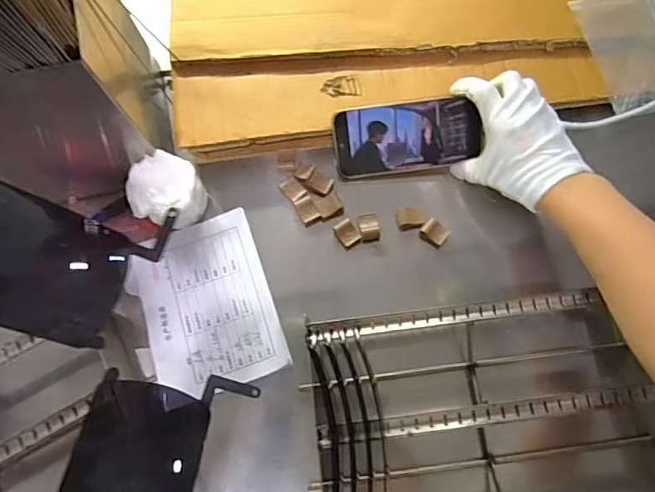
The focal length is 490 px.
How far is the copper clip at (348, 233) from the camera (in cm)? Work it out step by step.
Edge pixels: (339, 221), (356, 245)
True span across the line of sight ~ 3.1 cm
Apparent span = sqrt((356 - 339)**2 + (245 - 221)**2) = 29 px
Depth = focal length * true span / apparent span = 490 * 3.1 / 29 = 52.4 cm
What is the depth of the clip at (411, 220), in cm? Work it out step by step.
Edge pixels: (395, 219), (427, 219)
True span across the line of sight ~ 3.4 cm
Apparent span = 427 - 395 = 32 px
Depth = focal length * true span / apparent span = 490 * 3.4 / 32 = 52.1 cm
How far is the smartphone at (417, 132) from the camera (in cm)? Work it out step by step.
Edge pixels: (333, 146), (482, 128)
True span across the line of sight ~ 16.1 cm
Apparent span = sqrt((482 - 333)**2 + (146 - 128)**2) = 150 px
Depth = focal length * true span / apparent span = 490 * 16.1 / 150 = 52.6 cm
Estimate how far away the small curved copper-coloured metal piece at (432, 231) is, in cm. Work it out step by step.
Edge pixels: (423, 224), (445, 242)
True span across the line of sight ~ 3.1 cm
Apparent span = sqrt((445 - 423)**2 + (242 - 224)**2) = 28 px
Depth = focal length * true span / apparent span = 490 * 3.1 / 28 = 54.2 cm
